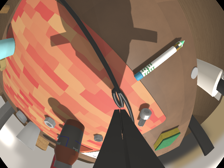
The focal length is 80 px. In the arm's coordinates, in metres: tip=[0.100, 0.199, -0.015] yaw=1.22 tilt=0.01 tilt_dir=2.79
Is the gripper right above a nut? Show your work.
Nut: at (98, 137)
Where the gripper would land: (117, 97)
Offset right in the image: about -0.039 m
Offset up in the image: about -0.112 m
Image right, in the arm's axes = (cos(yaw), sin(yaw)) = (cos(1.22), sin(1.22)) = (0.344, 0.939)
Image up, in the arm's axes = (-sin(yaw), cos(yaw)) = (-0.939, 0.344)
Move = offset right * image right + offset up * image up = -0.039 * (0.344, 0.939) + (-0.112) * (-0.939, 0.344) = (0.092, -0.075) m
Target = tip + move = (0.100, 0.199) + (0.092, -0.075) = (0.192, 0.124) m
Distance to move = sqrt(0.092^2 + (-0.075)^2) = 0.119 m
Lined up (within 0.02 m)? 0.119 >= 0.02, so no
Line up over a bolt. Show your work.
Bolt: at (144, 116)
Where the gripper would land: (117, 97)
Offset right in the image: about 0.042 m
Offset up in the image: about -0.027 m
Image right, in the arm's axes = (cos(yaw), sin(yaw)) = (cos(1.22), sin(1.22)) = (0.344, 0.939)
Image up, in the arm's axes = (-sin(yaw), cos(yaw)) = (-0.939, 0.344)
Move = offset right * image right + offset up * image up = 0.042 * (0.344, 0.939) + (-0.027) * (-0.939, 0.344) = (0.040, 0.030) m
Target = tip + move = (0.100, 0.199) + (0.040, 0.030) = (0.140, 0.229) m
Distance to move = sqrt(0.040^2 + 0.030^2) = 0.050 m
Lined up to begin with (within 0.02 m)? 0.050 >= 0.02, so no
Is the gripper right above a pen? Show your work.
Pen: at (158, 60)
Where the gripper would land: (117, 97)
Offset right in the image: about 0.047 m
Offset up in the image: about 0.057 m
Image right, in the arm's axes = (cos(yaw), sin(yaw)) = (cos(1.22), sin(1.22)) = (0.344, 0.939)
Image up, in the arm's axes = (-sin(yaw), cos(yaw)) = (-0.939, 0.344)
Move = offset right * image right + offset up * image up = 0.047 * (0.344, 0.939) + 0.057 * (-0.939, 0.344) = (-0.037, 0.064) m
Target = tip + move = (0.100, 0.199) + (-0.037, 0.064) = (0.063, 0.263) m
Distance to move = sqrt((-0.037)^2 + 0.064^2) = 0.074 m
Lined up (within 0.02 m)? 0.074 >= 0.02, so no
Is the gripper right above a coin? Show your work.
Coin: at (194, 73)
Where the gripper would land: (117, 97)
Offset right in the image: about 0.147 m
Offset up in the image: about 0.045 m
Image right, in the arm's axes = (cos(yaw), sin(yaw)) = (cos(1.22), sin(1.22)) = (0.344, 0.939)
Image up, in the arm's axes = (-sin(yaw), cos(yaw)) = (-0.939, 0.344)
Move = offset right * image right + offset up * image up = 0.147 * (0.344, 0.939) + 0.045 * (-0.939, 0.344) = (0.008, 0.154) m
Target = tip + move = (0.100, 0.199) + (0.008, 0.154) = (0.108, 0.353) m
Distance to move = sqrt(0.008^2 + 0.154^2) = 0.154 m
Lined up (within 0.02 m)? 0.154 >= 0.02, so no
